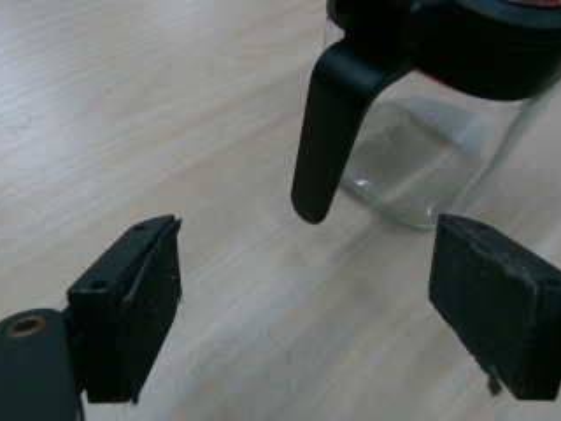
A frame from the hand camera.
Prompt: Work out how far the point at (377, 397) is from the camera's viewpoint. Give it in mm.
Response: 116 millimetres.

Prompt: I'd like the distance from the camera to the point at (372, 321). Give it in mm.
Response: 130 millimetres.

Prompt: Tell me the distance from the camera to the point at (279, 20). Give it in mm.
Response: 252 millimetres.

Prompt: camera distance: the point at (232, 155) less than the point at (83, 262)?
Response: No.

Prompt: Give me the depth of the point at (34, 278). Give it in mm.
Response: 134 millimetres.

Prompt: Where along the depth axis is the point at (551, 369), counting from the camera? Give it in mm.
Response: 68 millimetres.

